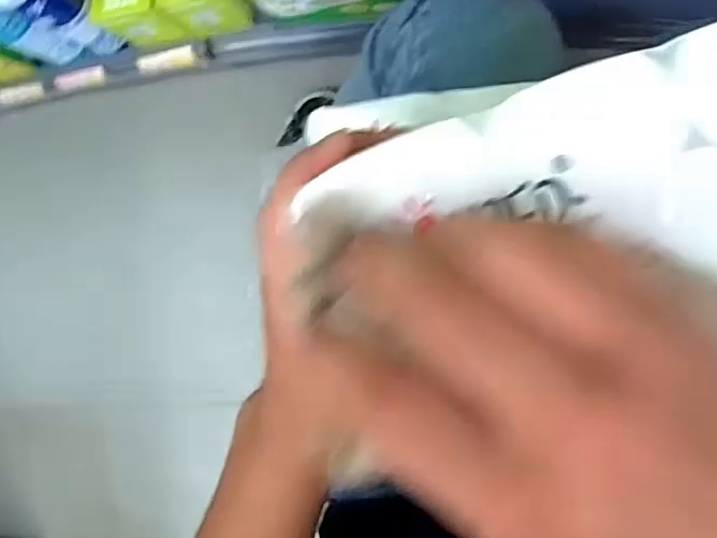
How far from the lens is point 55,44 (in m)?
0.683

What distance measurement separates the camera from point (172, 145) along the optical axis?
932mm

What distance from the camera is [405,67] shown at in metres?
0.466

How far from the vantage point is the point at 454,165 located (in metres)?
0.213

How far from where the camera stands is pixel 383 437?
0.160 meters

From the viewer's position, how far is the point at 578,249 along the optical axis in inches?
6.37
